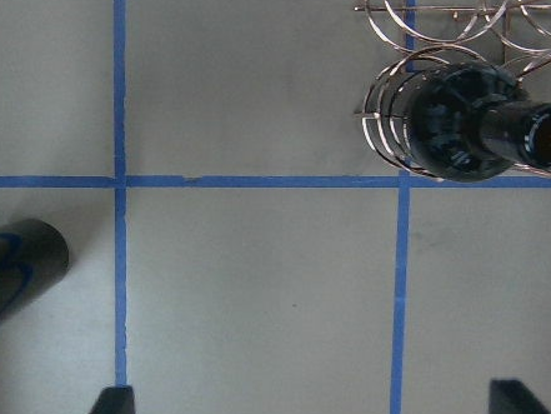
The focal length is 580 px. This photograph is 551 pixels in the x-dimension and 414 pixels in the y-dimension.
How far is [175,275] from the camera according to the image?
0.511 meters

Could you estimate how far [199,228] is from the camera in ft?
1.656

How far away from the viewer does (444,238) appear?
50.7 cm

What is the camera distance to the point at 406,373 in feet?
1.720

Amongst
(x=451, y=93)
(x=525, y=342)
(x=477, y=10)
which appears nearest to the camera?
(x=451, y=93)

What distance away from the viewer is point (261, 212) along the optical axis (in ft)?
1.651

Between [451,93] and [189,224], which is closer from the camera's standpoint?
[451,93]

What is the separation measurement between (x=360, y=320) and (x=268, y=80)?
0.739 feet

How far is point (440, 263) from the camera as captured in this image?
51.0 cm

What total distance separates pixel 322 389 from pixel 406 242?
0.152 meters

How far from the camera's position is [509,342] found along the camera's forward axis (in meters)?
0.521

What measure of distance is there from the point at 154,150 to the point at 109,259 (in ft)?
0.341

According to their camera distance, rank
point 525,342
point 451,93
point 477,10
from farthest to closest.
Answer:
point 525,342
point 477,10
point 451,93

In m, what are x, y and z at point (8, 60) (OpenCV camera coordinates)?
(-0.227, -0.124, 0.483)

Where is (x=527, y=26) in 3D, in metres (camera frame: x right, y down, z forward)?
(0.214, -0.152, 0.483)

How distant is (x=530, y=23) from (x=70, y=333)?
1.577 ft

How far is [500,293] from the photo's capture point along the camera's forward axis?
51.5 centimetres

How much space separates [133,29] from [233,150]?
0.132 meters

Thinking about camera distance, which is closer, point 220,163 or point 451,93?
point 451,93

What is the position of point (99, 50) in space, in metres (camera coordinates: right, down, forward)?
(-0.149, -0.132, 0.482)

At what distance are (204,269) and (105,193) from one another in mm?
108

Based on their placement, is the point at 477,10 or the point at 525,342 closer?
the point at 477,10

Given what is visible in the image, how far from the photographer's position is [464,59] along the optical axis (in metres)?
0.485
